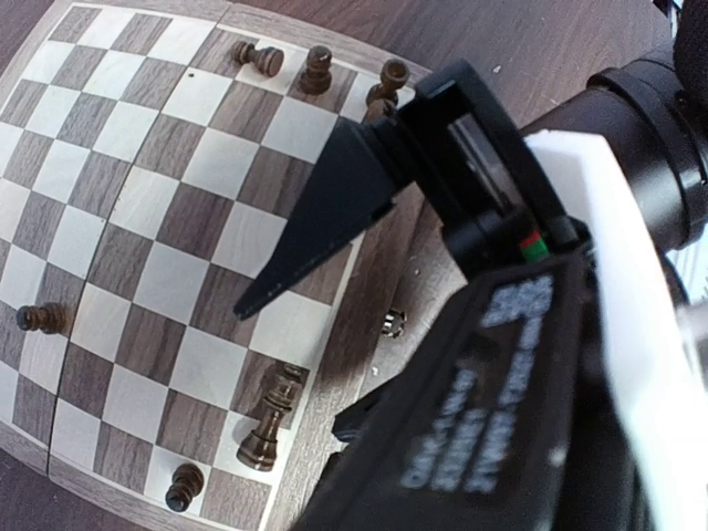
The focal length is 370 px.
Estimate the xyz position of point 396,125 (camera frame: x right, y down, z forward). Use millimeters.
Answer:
(8, -39, 92)

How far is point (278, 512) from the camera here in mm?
154

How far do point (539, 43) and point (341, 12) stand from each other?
0.165m

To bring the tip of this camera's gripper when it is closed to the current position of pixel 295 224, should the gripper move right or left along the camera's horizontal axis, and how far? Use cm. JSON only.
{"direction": "left", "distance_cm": 1.9}

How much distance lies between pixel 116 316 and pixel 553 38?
0.375m

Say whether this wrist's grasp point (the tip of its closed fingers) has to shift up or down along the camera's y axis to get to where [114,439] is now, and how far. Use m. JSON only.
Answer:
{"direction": "down", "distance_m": 0.026}

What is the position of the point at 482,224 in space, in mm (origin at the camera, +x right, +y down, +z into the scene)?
(28, -12, 83)

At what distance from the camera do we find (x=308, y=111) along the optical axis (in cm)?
17.5

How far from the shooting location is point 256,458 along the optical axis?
0.148 meters

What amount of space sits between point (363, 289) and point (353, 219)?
8.6 centimetres

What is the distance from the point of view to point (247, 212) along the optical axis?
16.5 centimetres

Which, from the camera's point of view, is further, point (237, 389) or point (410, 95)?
point (410, 95)

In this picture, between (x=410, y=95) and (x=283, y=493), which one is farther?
(x=410, y=95)

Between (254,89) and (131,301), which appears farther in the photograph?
(254,89)

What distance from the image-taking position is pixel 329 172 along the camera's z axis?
3.42 inches

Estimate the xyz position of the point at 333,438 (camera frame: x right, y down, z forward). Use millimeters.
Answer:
(-14, 76, 164)

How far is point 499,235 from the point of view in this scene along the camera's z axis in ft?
0.268

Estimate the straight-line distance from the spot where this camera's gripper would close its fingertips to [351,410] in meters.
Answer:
0.047

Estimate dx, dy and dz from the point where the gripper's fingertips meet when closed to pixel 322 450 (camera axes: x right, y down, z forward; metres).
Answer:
(-0.021, 0.029, 0.069)

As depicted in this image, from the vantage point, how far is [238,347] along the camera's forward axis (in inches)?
6.25

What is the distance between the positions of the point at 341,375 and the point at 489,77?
0.722ft

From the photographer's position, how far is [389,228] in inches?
7.01

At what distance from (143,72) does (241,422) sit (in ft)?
0.622

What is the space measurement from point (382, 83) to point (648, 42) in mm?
398

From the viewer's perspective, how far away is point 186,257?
15.7cm
